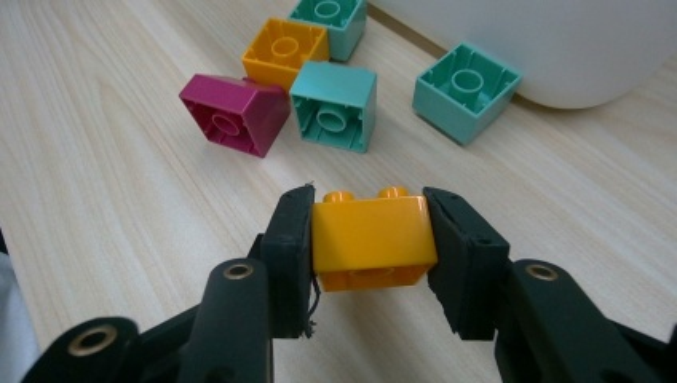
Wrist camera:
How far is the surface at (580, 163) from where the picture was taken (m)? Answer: 0.148 meters
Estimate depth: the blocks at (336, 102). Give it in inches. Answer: 5.3 inches
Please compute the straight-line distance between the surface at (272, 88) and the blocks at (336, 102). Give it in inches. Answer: 1.5 inches
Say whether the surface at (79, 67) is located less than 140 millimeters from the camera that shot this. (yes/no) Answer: No
